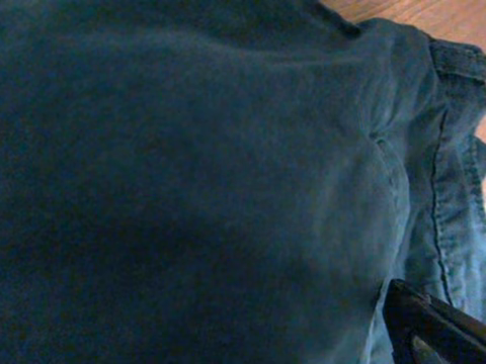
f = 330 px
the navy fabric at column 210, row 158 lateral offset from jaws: Left 0.5 cm.
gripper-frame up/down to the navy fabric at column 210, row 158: Up 3.5 cm.
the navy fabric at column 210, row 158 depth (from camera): 9.9 cm.
